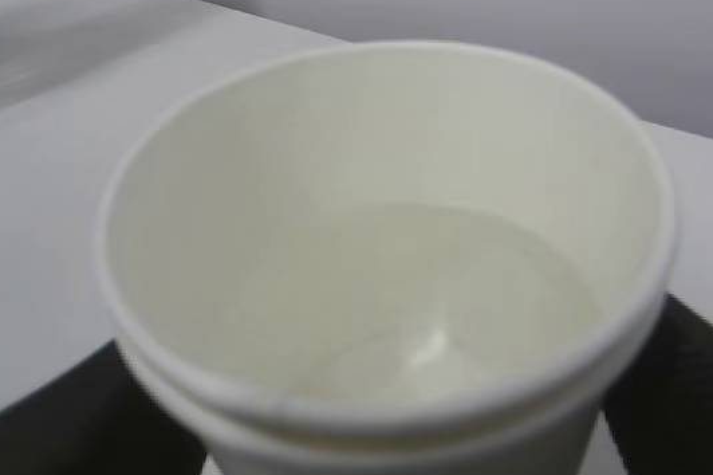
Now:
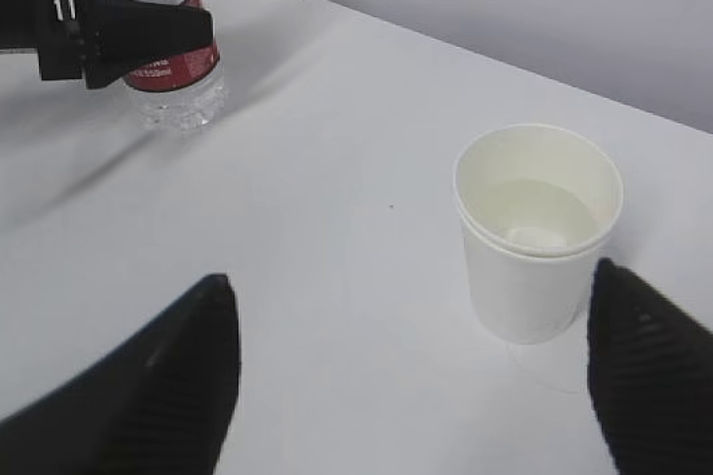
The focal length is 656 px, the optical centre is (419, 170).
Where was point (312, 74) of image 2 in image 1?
[150, 84]
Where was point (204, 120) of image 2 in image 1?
out of view
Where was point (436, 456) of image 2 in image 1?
out of view
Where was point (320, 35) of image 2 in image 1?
[186, 40]
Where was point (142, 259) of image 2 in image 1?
out of view
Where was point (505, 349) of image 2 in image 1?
out of view
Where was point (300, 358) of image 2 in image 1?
out of view
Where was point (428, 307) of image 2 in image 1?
out of view
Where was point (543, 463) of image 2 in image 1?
out of view
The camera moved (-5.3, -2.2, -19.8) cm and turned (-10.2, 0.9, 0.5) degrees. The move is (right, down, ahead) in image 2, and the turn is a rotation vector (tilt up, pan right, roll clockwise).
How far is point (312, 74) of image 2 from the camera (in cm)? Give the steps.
In image 1: (150, 84)
Lens distortion: small
With the camera's turn undone = (150, 84) rotated by (10.2, -0.9, -0.5) degrees = (125, -37)
Disparity in x = 125 - 312 = -187 px
Pixels from centre = 125 - 419 = -294 px
Depth = (focal length · move right - pixels from centre · move ahead) / disparity = (656 · (-5.3) - (-294) · (-19.8)) / (-187) = (-3476.8 - 5821.2) / (-187) = -9298 / (-187) = 49.7 cm
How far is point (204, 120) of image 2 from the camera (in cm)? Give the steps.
In image 1: out of view, so can't triangulate
Estimated depth ≈ 46.2 cm
